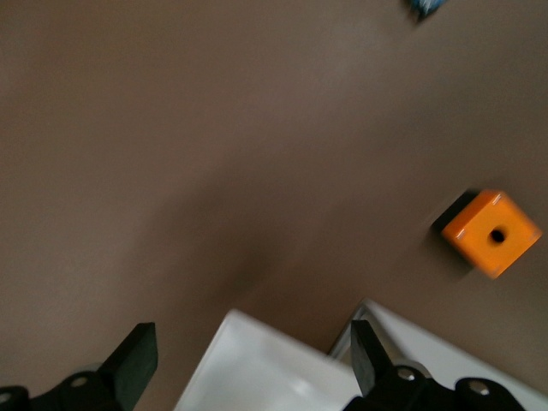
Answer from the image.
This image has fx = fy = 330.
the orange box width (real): 85mm.
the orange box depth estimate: 403mm.
